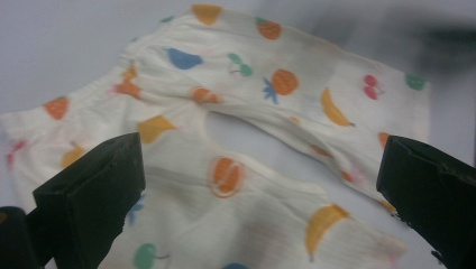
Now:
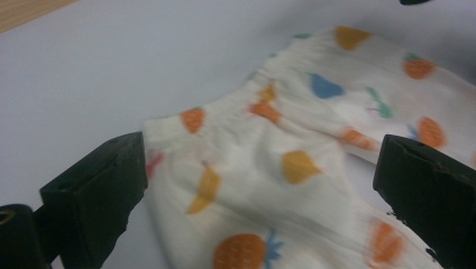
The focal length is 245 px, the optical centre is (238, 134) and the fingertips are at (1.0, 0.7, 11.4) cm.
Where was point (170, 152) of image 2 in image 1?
[35, 139]
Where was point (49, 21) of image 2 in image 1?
out of view
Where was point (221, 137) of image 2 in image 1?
[87, 118]
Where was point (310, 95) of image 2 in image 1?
[170, 68]
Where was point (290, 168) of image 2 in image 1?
[147, 131]
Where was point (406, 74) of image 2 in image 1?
[264, 37]
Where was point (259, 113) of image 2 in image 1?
[123, 91]
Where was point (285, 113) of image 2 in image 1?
[143, 87]
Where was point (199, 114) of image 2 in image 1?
[63, 102]
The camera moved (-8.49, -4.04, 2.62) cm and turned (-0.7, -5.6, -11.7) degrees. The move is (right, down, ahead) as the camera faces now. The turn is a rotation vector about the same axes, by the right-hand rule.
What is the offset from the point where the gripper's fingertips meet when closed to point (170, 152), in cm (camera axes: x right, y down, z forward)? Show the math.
Same point in image 1: (35, 139)
Lens distortion: small
Without the rotation = (35, 139) rotated by (0.7, 5.6, 11.7) degrees = (75, 100)
Disparity in x = 75 − 170 = -95 px
Pixels from centre = 75 − 238 = -163 px
Depth = (focal length × move right − pixels from centre × move ahead) / disparity = (245 × (-8.49) − (-163) × 2.62) / (-95) = (-2080.05 − (-427.06)) / (-95) = -1652.99 / (-95) = 17.4 cm
Right of the camera = (x − centre x) × depth / focal length = (170 − 238) × 17.4 / 245 = -4.8 cm
Down from the camera = (y − centre y) × depth / focal length = (152 − 134) × 17.4 / 245 = 1.3 cm
From the fingertips = (right, down, depth) − fingertips = (-4.8, 1.3, 17.4) − (1.0, 0.7, 11.4) = (-5.8, 0.6, 6.0) cm
Between the fingers? no
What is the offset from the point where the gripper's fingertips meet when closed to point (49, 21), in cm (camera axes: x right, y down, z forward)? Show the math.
Same point in image 1: out of view, so can't triangulate
Estimated depth ≈ 22.4 cm
Right of the camera ≈ -17.4 cm
Down from the camera ≈ -10.5 cm
From the fingertips = (right, down, depth) − fingertips = (-17.4, -10.5, 22.4) − (1.0, 0.7, 11.4) = (-18.4, -11.2, 11.0) cm
Between the fingers? no
